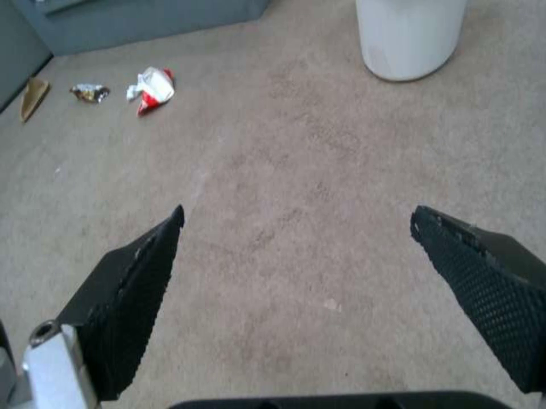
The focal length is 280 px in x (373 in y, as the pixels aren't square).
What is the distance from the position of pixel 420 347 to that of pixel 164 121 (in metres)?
0.83

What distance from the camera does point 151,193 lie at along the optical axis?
73.7cm

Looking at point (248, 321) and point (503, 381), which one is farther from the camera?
point (248, 321)

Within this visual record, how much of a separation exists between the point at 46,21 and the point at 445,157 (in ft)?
6.65

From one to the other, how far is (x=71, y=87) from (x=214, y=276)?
1.30 m

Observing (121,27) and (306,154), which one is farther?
(121,27)

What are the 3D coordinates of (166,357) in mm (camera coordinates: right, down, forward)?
(-185, 199, 490)

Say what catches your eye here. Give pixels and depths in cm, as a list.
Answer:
- snack wrapper (90, 92): 118.3 cm
- tan paper scrap (33, 96): 141.6 cm
- red-and-white crushed cup (153, 90): 96.3 cm

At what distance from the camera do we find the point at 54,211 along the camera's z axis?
860 mm

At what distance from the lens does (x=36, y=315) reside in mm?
662

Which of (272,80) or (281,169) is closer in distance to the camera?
(281,169)

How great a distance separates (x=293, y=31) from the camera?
0.90m

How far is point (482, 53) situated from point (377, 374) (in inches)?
22.11

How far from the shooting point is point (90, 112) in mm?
1126

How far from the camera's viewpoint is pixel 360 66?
70.3cm

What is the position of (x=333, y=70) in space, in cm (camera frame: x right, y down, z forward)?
(16.3, -27.2, 73.2)

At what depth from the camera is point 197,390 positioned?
1.454ft

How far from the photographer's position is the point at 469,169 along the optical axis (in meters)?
0.47
